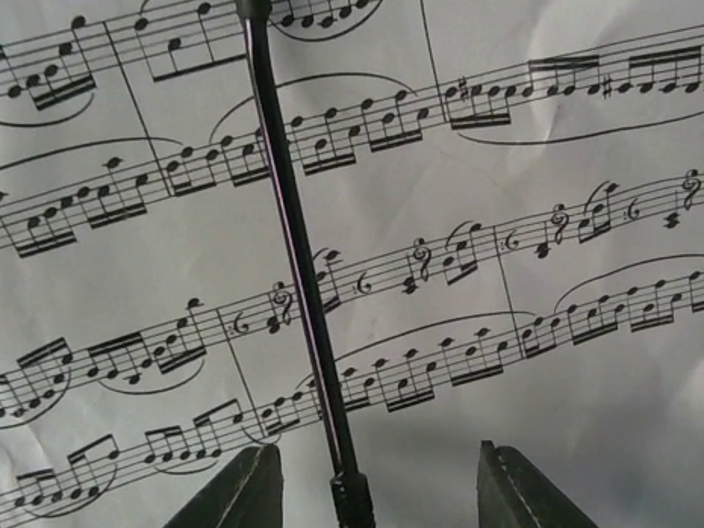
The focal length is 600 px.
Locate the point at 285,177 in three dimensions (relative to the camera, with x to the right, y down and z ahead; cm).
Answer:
(-1.0, -1.2, 8.7)

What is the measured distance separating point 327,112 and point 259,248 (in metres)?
0.024

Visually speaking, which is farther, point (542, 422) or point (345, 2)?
point (542, 422)

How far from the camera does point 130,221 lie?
9.3 centimetres

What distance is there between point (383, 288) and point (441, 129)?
0.028 meters

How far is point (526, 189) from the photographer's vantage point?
0.098 meters

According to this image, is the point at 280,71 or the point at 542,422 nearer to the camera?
the point at 280,71

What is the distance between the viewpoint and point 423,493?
0.112m

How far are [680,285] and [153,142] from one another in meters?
0.093

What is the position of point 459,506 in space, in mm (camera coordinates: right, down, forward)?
(21, 46, 113)

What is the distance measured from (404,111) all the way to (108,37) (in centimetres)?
4.4

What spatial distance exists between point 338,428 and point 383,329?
2.4 centimetres

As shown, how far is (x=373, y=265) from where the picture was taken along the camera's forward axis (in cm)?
10.0

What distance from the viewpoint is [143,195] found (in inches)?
3.64

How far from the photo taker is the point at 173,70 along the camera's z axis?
8.7 centimetres

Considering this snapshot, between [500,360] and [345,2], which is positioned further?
[500,360]

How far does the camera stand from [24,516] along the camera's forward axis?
0.103m

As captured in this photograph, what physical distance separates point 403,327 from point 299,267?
26mm

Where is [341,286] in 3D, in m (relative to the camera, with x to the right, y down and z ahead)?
(-0.002, 0.004, 0.101)

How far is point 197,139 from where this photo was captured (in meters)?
0.091

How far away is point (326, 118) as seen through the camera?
0.301 ft
